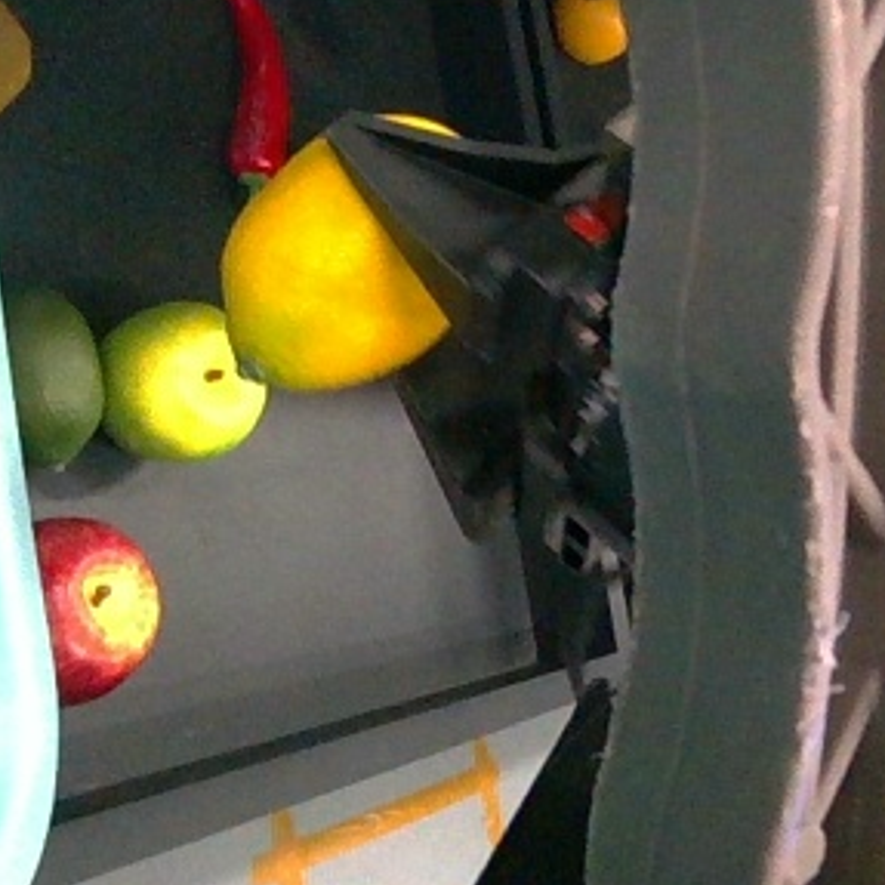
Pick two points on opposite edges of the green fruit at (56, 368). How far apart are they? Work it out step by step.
Physical span ~ 7.6 cm
Endpoints: (47, 292), (67, 460)
Span in the image = sqrt((67 - 47)**2 + (460 - 292)**2) = 169 px
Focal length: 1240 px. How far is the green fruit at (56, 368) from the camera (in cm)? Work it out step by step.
Distance from the camera = focal length * physical span / span in the image = 1240 * 7.6 / 169 = 55.8 cm
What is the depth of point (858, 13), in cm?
6.2
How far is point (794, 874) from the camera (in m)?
0.063
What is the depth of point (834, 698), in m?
0.066
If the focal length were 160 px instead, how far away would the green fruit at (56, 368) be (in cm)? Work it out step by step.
Distance from the camera = focal length * physical span / span in the image = 160 * 7.6 / 169 = 7.2 cm
